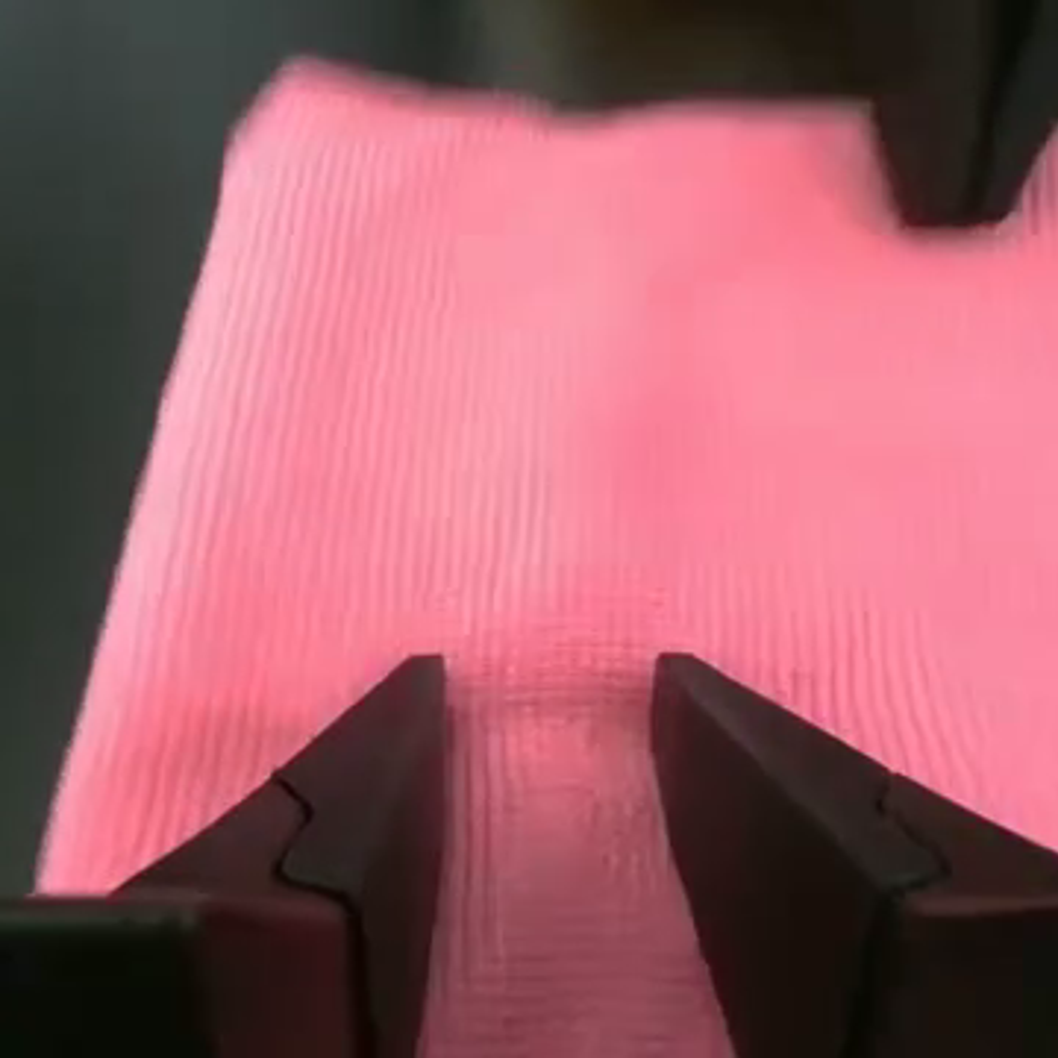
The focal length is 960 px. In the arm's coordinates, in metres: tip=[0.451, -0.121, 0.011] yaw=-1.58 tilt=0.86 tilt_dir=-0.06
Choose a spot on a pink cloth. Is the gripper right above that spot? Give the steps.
Pink cloth: pixel (697, 468)
Where the gripper would land: (551, 709)
Offset right in the picture ~ 0.020 m
Offset up in the picture ~ 0.032 m
Picture right, in the arm's axes = (cos(yaw), sin(yaw)) = (cos(-1.58), sin(-1.58)) = (-0.009, -1.000)
Picture up, in the arm's axes = (-sin(yaw), cos(yaw)) = (1.000, -0.009)
Move = offset right * picture right + offset up * picture up = 0.020 * (-0.009, -1.000) + 0.032 * (1.000, -0.009) = (0.032, -0.020) m
Goal = tip + move = (0.451, -0.121) + (0.032, -0.020) = (0.483, -0.141) m
Distance to move = sqrt(0.032**2 + (-0.020)**2) = 0.038 m
Lined up (within 0.02 m)? 0.038 >= 0.02, so no
